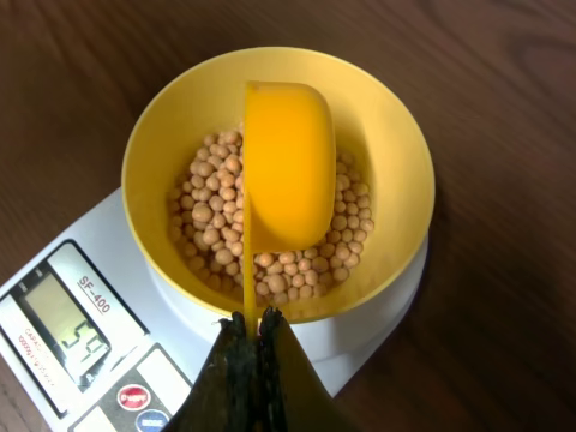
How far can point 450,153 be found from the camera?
10.24 inches

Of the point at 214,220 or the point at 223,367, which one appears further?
the point at 214,220

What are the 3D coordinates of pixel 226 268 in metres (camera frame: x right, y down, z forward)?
(-0.027, 0.023, 0.169)

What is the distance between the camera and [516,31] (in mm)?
306

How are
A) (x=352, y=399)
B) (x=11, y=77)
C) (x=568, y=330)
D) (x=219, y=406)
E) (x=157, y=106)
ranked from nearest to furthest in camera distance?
(x=219, y=406)
(x=157, y=106)
(x=352, y=399)
(x=568, y=330)
(x=11, y=77)

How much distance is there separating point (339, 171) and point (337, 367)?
9.2 cm

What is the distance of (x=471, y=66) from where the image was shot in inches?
11.40

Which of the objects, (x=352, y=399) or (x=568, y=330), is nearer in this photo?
(x=352, y=399)

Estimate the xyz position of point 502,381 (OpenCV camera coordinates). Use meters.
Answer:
(0.109, 0.084, 0.211)

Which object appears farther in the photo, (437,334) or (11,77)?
(11,77)

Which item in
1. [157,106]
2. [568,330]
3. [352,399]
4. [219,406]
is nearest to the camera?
[219,406]

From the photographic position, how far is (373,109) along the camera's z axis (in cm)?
17.2

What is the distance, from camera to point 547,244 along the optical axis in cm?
24.3

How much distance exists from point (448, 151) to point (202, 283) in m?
0.18

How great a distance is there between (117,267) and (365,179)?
0.13m

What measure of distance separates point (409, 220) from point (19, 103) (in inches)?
10.17

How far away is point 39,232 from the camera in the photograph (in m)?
0.21

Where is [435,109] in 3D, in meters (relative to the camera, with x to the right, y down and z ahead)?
(0.098, -0.072, 0.273)

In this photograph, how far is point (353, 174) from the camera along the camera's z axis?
19.4 centimetres

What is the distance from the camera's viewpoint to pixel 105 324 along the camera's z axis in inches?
7.11

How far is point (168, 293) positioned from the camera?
0.18 metres

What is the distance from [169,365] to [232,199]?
82mm

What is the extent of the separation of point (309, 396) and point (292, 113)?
0.281 feet
